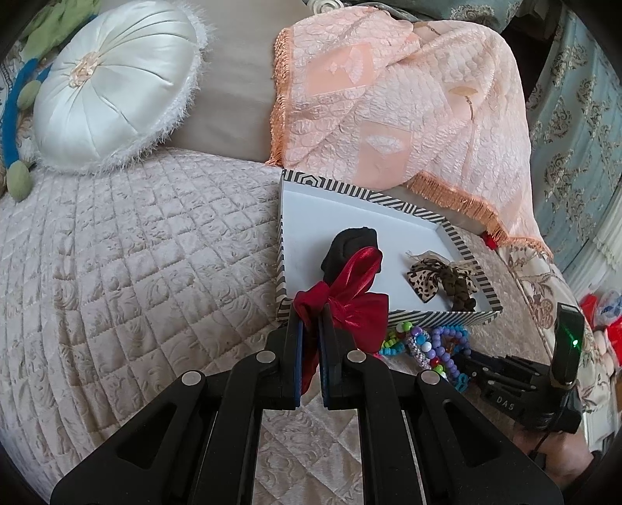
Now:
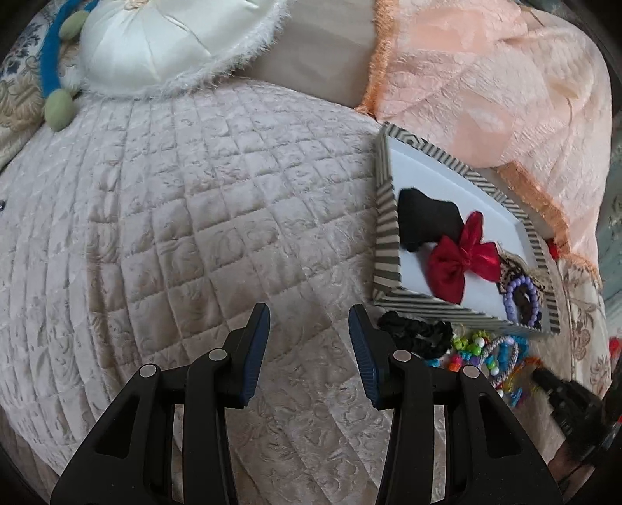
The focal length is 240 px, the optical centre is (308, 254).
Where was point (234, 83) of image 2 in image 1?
[160, 155]
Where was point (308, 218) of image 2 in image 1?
[217, 262]
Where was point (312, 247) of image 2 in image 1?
[222, 284]
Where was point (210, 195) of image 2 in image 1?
[142, 254]
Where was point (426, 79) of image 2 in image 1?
[322, 121]
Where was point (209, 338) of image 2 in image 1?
[148, 359]
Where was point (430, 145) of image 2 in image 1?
[328, 180]
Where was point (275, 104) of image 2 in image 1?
[193, 171]
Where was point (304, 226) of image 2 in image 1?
[214, 268]
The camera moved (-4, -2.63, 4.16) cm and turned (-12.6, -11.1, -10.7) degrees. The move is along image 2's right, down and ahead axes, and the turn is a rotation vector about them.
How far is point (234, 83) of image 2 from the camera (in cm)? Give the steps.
Match in image 1: (160, 155)
Lens distortion: too large to triangulate
Depth by eye ≈ 29.1 cm
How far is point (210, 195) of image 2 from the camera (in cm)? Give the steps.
Match in image 1: (142, 254)
Lens distortion: too large to triangulate
Depth by eye ≈ 17.9 cm
